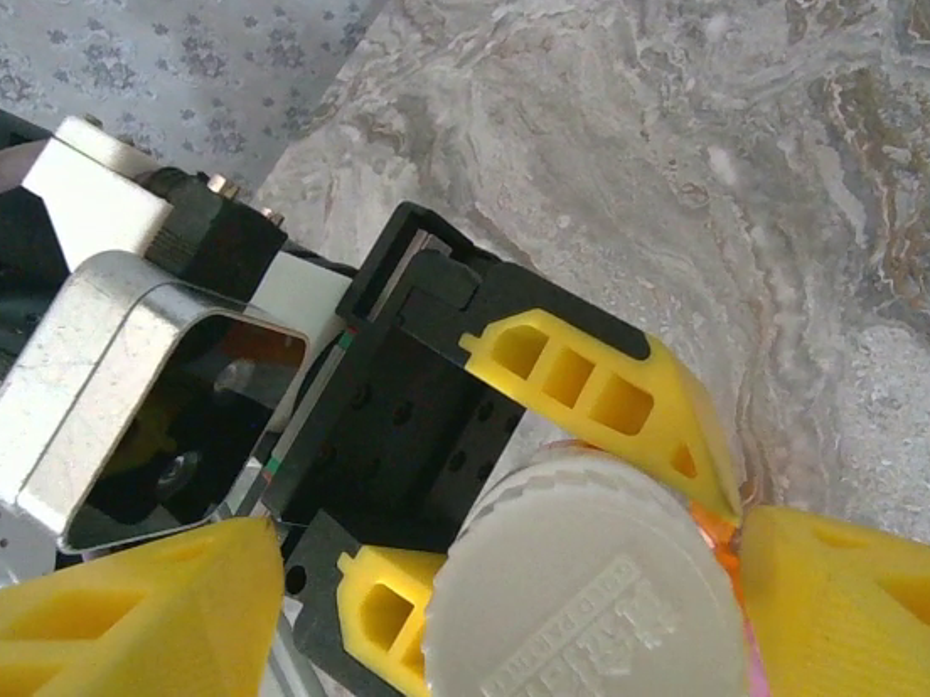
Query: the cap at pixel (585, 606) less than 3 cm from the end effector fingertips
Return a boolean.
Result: True
